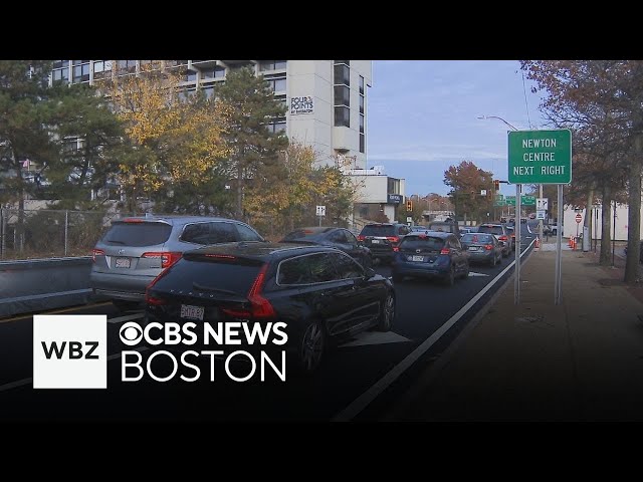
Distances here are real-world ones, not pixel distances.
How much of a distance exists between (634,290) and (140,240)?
11876mm

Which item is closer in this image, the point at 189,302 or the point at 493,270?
the point at 189,302

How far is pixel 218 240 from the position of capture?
12.3 meters

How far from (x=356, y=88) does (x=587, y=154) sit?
60.5 meters

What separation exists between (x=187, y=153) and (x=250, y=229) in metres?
15.9

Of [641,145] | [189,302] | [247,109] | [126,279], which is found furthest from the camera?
[247,109]

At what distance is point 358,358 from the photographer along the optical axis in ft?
27.8

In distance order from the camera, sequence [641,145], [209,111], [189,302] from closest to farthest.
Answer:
[189,302] → [641,145] → [209,111]

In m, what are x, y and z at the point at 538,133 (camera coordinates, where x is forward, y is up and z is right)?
(13.09, 2.21, 4.43)

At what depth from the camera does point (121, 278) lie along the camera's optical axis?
35.2 feet

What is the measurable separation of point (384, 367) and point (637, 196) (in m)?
11.9

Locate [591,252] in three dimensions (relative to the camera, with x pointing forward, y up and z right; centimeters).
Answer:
(3397, -61, 1433)

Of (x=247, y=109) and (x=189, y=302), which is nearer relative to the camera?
(x=189, y=302)

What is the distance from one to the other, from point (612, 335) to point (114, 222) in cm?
856

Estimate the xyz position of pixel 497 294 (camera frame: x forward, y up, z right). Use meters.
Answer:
(15.43, -1.30, 4.26)

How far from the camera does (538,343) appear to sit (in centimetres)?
940

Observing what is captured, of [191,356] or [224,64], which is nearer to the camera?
[191,356]

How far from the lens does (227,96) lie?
39.2 metres

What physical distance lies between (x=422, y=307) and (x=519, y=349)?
4.24 metres

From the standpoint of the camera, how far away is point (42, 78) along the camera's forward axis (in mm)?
25766

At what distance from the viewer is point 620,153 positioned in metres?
17.8

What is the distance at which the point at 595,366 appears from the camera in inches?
319

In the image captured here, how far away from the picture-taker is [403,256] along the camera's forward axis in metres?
17.5
